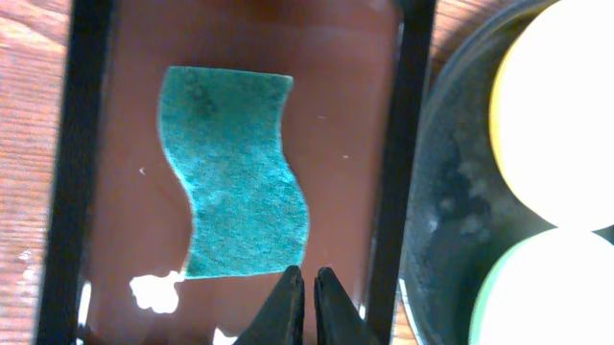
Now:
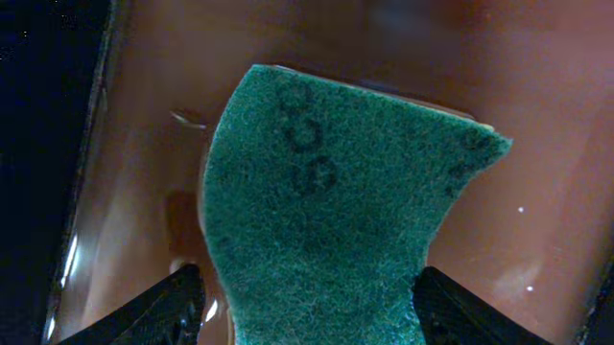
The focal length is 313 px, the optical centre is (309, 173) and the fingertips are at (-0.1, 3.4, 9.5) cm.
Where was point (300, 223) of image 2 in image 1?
[206, 132]
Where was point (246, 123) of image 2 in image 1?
[171, 92]
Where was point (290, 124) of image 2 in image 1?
[191, 88]
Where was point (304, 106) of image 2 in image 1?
[196, 80]
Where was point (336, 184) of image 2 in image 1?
[218, 111]
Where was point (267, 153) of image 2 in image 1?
[184, 103]
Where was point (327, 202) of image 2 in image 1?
[216, 120]
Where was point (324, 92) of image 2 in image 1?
[203, 72]
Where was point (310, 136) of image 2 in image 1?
[201, 92]
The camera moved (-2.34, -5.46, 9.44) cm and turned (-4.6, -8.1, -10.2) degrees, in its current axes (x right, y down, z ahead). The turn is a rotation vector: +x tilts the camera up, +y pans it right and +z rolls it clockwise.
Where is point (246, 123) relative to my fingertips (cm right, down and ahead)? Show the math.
In image 1: (171, 92)
Lens distortion: small
Corrected for the turn = (171, 92) rotated by (4.6, 8.1, 10.2) degrees = (236, 50)
Disparity in y = 50 - 123 = -73 px
Pixels from centre = 50 - 173 = -123 px
Depth = (focal length × move down - pixels from centre × move ahead) / disparity = (313 × (-5.46) - (-123) × 9.44) / (-73) = (-1708.98 - (-1161.12)) / (-73) = -547.86 / (-73) = 7.5 cm
Right of the camera = (x - centre x) × depth / focal length = (246 - 309) × 7.5 / 313 = -1.5 cm
Down from the camera = (y - centre y) × depth / focal length = (123 - 173) × 7.5 / 313 = -1.2 cm
From the fingertips = (right, down, depth) - fingertips = (-1.5, -1.2, 7.5) - (-0.1, 3.4, 9.5) = (-1.4, -4.6, -2.0) cm
Would the fingertips close on that exact spot? no
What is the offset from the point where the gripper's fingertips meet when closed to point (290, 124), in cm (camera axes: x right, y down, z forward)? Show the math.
In image 1: (191, 88)
Lens distortion: small
Corrected for the turn = (191, 88) rotated by (4.6, 8.1, 10.2) degrees = (255, 49)
Disparity in y = 49 - 124 = -75 px
Pixels from centre = 49 - 173 = -124 px
Depth = (focal length × move down - pixels from centre × move ahead) / disparity = (313 × (-5.46) - (-124) × 9.44) / (-75) = (-1708.98 - (-1170.56)) / (-75) = -538.42 / (-75) = 7.2 cm
Right of the camera = (x - centre x) × depth / focal length = (290 - 309) × 7.2 / 313 = -0.4 cm
Down from the camera = (y - centre y) × depth / focal length = (124 - 173) × 7.2 / 313 = -1.1 cm
From the fingertips = (right, down, depth) - fingertips = (-0.4, -1.1, 7.2) - (-0.1, 3.4, 9.5) = (-0.3, -4.5, -2.3) cm
Would the fingertips close on that exact spot? no
